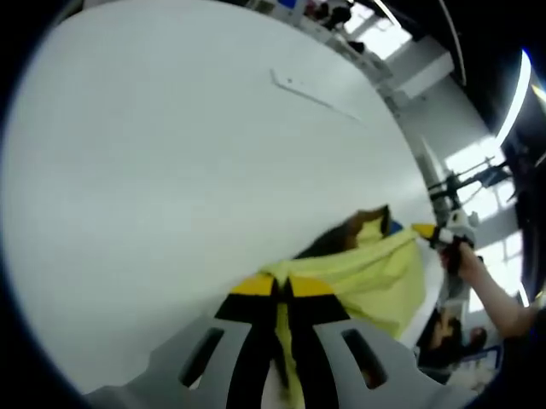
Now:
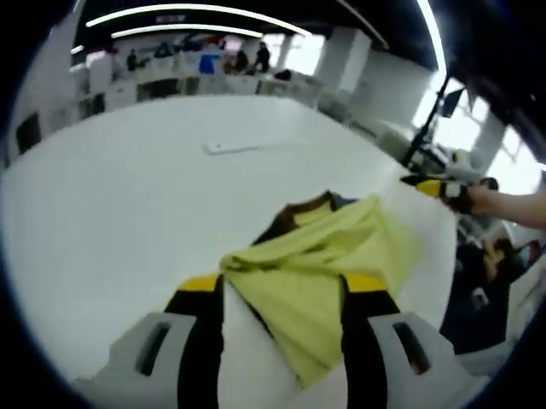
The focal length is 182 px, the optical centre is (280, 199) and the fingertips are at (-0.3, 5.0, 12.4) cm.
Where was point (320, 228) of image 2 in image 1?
[366, 255]
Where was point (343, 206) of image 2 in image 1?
[392, 234]
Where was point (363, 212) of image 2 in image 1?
[400, 250]
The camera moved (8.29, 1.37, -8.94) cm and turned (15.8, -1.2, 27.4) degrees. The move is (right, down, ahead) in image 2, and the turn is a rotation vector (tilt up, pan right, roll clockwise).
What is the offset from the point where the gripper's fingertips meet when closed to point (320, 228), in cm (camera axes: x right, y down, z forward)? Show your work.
Match in image 1: (366, 255)
Lens distortion: too large to triangulate
Estimated depth ≈ 25.9 cm
Right of the camera ≈ 5.9 cm
Down from the camera ≈ 4.3 cm
Offset = (right, down, depth) − fingertips = (5.9, 4.3, 25.9) − (-0.3, 5.0, 12.4) = (6.2, -0.7, 13.5) cm
If I closed now, would that point be between the fingertips? no
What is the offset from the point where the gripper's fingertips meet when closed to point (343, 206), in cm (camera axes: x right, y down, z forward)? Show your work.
Match in image 1: (392, 234)
Lens distortion: too large to triangulate
Estimated depth ≈ 32.4 cm
Right of the camera ≈ 11.7 cm
Down from the camera ≈ 1.3 cm
Offset = (right, down, depth) − fingertips = (11.7, 1.3, 32.4) − (-0.3, 5.0, 12.4) = (12.0, -3.7, 20.0) cm
If I closed now, would that point be between the fingertips? no
